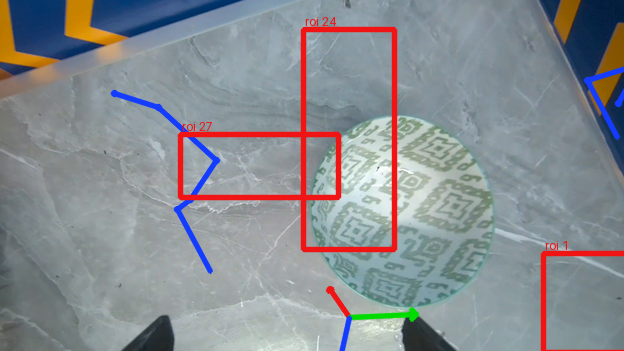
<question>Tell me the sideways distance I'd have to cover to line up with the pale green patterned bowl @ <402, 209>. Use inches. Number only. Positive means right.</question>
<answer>3.9</answer>
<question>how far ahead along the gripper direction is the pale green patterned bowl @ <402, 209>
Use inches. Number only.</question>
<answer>4.6</answer>
